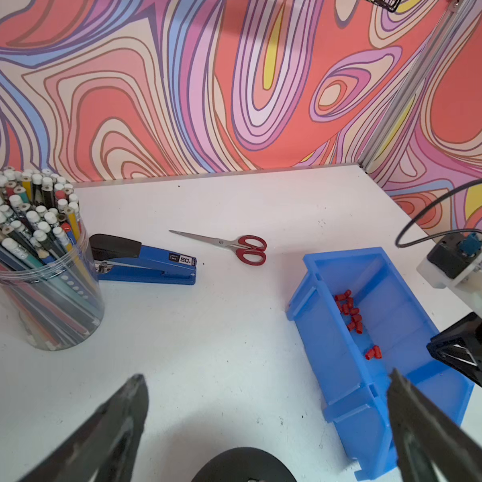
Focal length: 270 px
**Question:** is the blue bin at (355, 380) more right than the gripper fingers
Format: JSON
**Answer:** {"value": true}

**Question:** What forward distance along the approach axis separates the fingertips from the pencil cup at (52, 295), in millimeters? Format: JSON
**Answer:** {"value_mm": 145}

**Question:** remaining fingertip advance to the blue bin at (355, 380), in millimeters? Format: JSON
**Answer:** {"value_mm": 145}

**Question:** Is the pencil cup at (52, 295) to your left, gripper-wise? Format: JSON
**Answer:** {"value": true}

